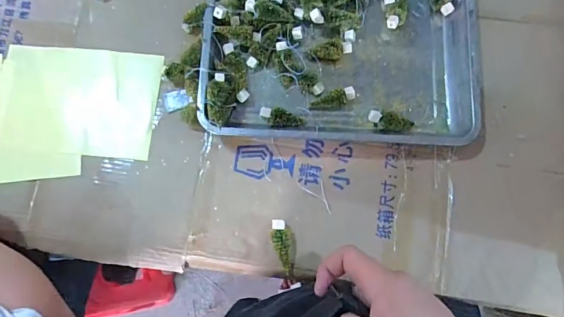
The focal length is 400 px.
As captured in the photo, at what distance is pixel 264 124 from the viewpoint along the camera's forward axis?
2.204 feet

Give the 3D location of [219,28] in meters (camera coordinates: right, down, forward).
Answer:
(-0.101, -0.209, 0.643)

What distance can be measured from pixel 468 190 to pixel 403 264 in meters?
0.16

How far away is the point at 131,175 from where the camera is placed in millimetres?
666

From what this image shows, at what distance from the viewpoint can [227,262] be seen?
2.111ft

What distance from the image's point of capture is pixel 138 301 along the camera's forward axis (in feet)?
3.78

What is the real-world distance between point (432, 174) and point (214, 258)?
37.8 centimetres

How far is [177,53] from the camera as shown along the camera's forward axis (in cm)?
68.8

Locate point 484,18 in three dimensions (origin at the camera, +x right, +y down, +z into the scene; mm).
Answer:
(350, -242, 692)

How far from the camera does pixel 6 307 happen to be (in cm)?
50.7

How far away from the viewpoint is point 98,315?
3.380 ft

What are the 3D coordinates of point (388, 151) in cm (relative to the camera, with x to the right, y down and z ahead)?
(17.7, -1.2, 66.6)

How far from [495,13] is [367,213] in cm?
42.6

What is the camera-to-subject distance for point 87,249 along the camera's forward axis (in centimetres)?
65.2

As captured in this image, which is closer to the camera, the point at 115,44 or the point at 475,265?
the point at 475,265

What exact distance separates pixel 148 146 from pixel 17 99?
249 millimetres

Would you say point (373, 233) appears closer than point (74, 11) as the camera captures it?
Yes

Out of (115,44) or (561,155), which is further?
(115,44)

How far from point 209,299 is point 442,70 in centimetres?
102.3

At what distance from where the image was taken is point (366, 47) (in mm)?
687

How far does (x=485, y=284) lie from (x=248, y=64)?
0.51 meters
